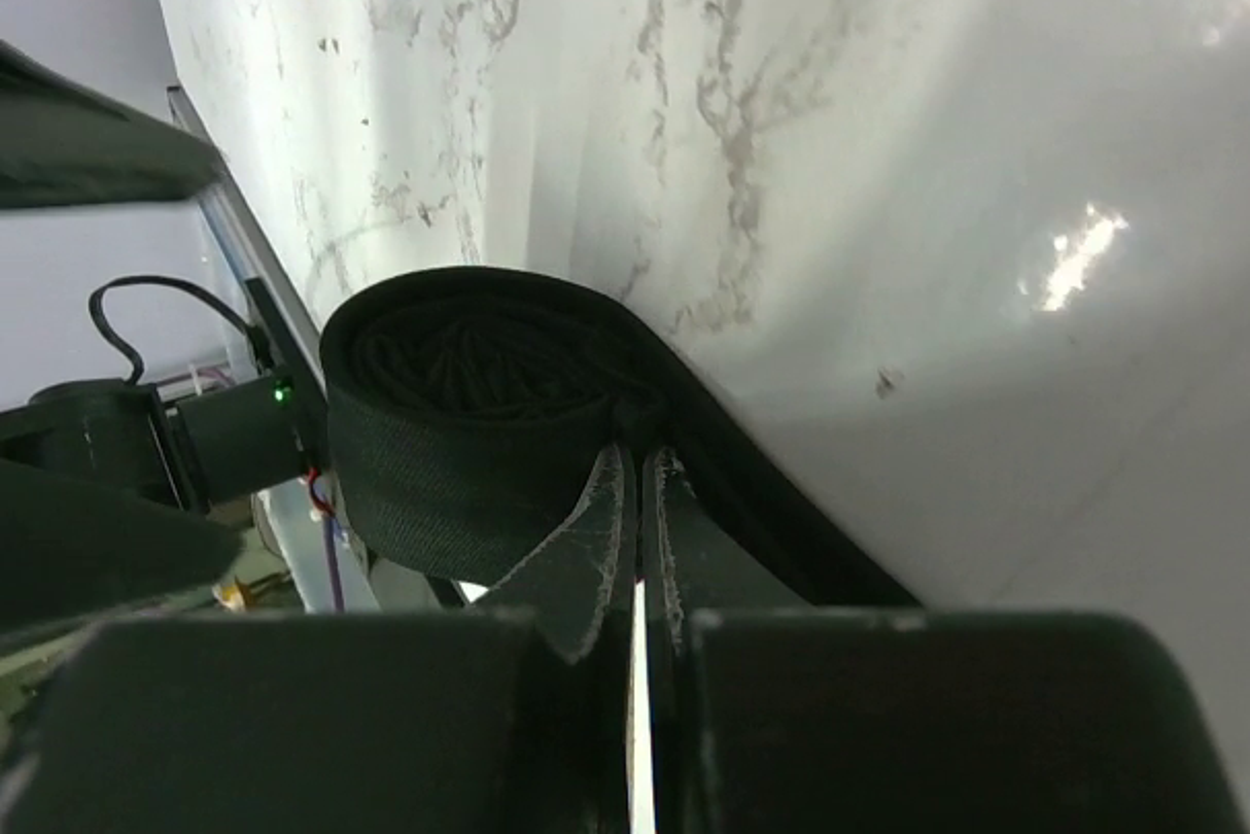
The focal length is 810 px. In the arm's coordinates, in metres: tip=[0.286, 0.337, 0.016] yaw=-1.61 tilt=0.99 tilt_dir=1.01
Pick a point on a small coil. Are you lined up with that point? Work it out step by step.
Small coil: pixel (464, 402)
Where the gripper would land if lowered vertically: (644, 466)
Error right in the image: about -0.019 m
Error up in the image: about 0.013 m
Image right, in the arm's axes = (cos(yaw), sin(yaw)) = (cos(-1.61), sin(-1.61)) = (-0.039, -0.999)
Image up, in the arm's axes = (-sin(yaw), cos(yaw)) = (0.999, -0.039)
Move = error right * image right + error up * image up = -0.019 * (-0.039, -0.999) + 0.013 * (0.999, -0.039) = (0.014, 0.018) m
New position = tip + move = (0.286, 0.337) + (0.014, 0.018) = (0.300, 0.355) m
Length of the move = sqrt(0.014^2 + 0.018^2) = 0.023 m
Lined up (within 0.02 m)? 0.023 >= 0.02, so no
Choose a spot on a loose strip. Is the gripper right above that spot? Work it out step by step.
Loose strip: pixel (793, 517)
Where the gripper would land if lowered vertically: (644, 466)
Error right in the image: about 0.032 m
Error up in the image: about 0.004 m
Image right, in the arm's axes = (cos(yaw), sin(yaw)) = (cos(-1.61), sin(-1.61)) = (-0.039, -0.999)
Image up, in the arm's axes = (-sin(yaw), cos(yaw)) = (0.999, -0.039)
Move = error right * image right + error up * image up = 0.032 * (-0.039, -0.999) + 0.004 * (0.999, -0.039) = (0.003, -0.032) m
New position = tip + move = (0.286, 0.337) + (0.003, -0.032) = (0.289, 0.305) m
Length of the move = sqrt(0.003^2 + (-0.032)^2) = 0.032 m
Lined up (within 0.02 m)? 0.032 >= 0.02, so no
